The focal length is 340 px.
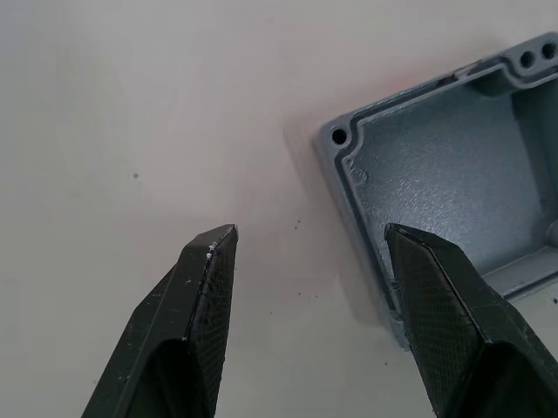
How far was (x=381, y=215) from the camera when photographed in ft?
0.36

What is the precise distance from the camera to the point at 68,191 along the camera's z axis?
0.10m

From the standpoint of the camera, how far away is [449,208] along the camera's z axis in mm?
112

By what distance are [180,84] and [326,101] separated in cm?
4.5

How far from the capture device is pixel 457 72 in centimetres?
10.1

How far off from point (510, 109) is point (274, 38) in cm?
8.1

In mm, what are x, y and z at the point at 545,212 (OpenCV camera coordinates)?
(91, 2, 115)

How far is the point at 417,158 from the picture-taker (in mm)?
110

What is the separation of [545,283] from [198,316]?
4.30 inches

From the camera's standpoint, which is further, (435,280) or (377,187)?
(377,187)

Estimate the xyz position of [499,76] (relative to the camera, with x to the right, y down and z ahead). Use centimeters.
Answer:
(6.6, -4.0, 10.2)

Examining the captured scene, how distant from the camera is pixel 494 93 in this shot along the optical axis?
108 mm

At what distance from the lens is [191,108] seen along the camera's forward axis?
0.10 metres

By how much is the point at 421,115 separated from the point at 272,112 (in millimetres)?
47

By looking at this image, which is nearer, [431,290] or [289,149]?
[431,290]

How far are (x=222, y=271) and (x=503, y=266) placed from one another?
0.317 feet

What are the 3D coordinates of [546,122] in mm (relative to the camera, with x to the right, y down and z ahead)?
(87, -28, 111)

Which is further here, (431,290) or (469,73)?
(469,73)

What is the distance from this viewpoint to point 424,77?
0.11m

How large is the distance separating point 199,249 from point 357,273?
0.06 m

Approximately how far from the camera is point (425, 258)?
0.239ft
